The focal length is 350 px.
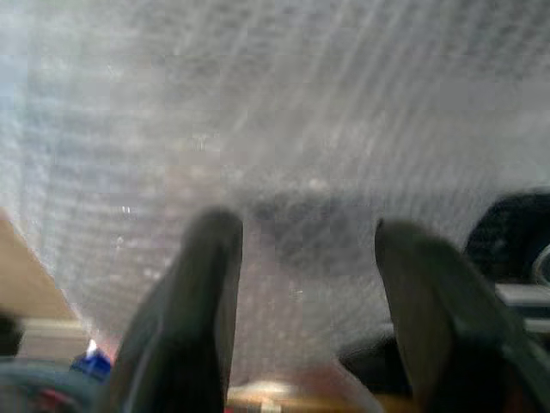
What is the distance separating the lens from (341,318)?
0.574 feet

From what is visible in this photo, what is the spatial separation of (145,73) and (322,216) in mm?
72

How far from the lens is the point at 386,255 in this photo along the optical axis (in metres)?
0.092

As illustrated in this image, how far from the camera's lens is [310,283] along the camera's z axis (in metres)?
0.148

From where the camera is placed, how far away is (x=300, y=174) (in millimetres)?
114

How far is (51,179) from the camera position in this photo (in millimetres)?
106

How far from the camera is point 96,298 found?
0.475 feet

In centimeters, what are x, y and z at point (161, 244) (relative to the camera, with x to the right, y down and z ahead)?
(-4.2, 1.4, 12.6)

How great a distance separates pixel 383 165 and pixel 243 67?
58 mm

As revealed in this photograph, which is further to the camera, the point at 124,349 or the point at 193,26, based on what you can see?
the point at 193,26

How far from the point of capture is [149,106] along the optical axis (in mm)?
95

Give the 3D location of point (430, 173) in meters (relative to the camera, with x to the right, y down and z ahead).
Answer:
(0.056, -0.011, 0.129)

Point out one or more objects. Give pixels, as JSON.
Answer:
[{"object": "white mesh laundry bag", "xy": [283, 129]}]

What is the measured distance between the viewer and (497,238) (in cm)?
17.6

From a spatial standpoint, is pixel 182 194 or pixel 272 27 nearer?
pixel 272 27

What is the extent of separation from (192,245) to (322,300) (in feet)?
0.323

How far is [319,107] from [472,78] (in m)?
0.050

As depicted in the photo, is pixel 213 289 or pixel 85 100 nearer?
pixel 213 289
